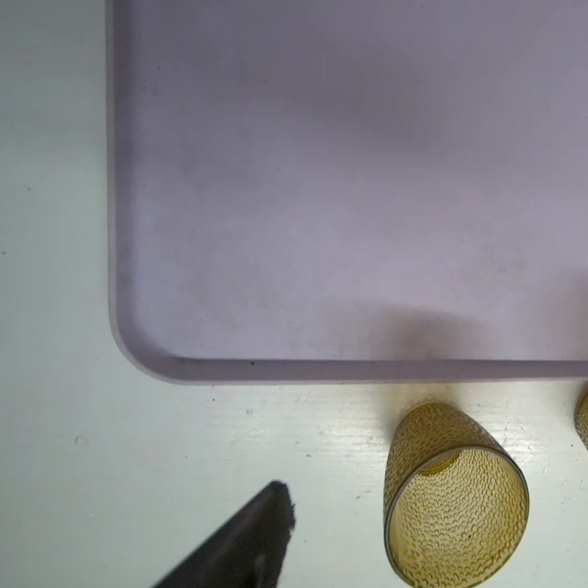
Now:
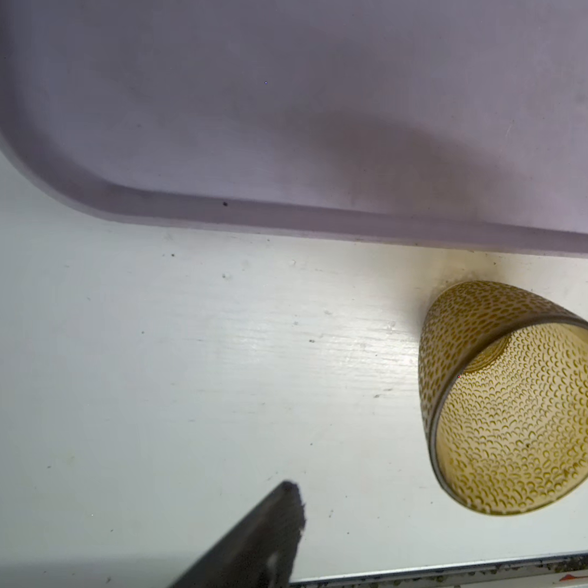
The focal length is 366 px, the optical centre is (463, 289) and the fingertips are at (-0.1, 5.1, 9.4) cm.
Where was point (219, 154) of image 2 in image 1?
[251, 331]
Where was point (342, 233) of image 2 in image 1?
[332, 380]
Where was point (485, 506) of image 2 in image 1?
[429, 587]
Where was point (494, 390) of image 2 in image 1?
[449, 489]
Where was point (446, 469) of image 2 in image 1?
[399, 558]
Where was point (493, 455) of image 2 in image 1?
[443, 545]
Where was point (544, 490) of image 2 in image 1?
[476, 572]
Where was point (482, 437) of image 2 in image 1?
[436, 531]
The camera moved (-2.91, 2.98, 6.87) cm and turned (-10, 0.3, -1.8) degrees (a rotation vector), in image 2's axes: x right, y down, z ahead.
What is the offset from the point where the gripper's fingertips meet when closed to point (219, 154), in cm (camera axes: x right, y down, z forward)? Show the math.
In image 1: (251, 331)
Lens distortion: small, but non-square pixels can throw off triangulation
Depth ≈ 13.6 cm
Right of the camera ≈ -9.1 cm
Down from the camera ≈ -4.7 cm
From the fingertips = (right, down, depth) - fingertips = (-9.1, -4.7, 13.6) - (-0.1, 5.1, 9.4) = (-9.0, -9.8, 4.2) cm
Between the fingers? no
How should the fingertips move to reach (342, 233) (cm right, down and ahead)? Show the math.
In image 1: (332, 380)
Lens distortion: small, but non-square pixels can throw off triangulation
Depth ≈ 15.2 cm
Right of the camera = (x - centre x) · depth / focal length = (342 - 463) · 15.2 / 366 = -5.0 cm
Down from the camera = (y - centre y) · depth / focal length = (233 - 289) · 15.2 / 366 = -2.3 cm
From the fingertips = (right, down, depth) - fingertips = (-5.0, -2.3, 15.2) - (-0.1, 5.1, 9.4) = (-4.9, -7.4, 5.8) cm
Between the fingers? no
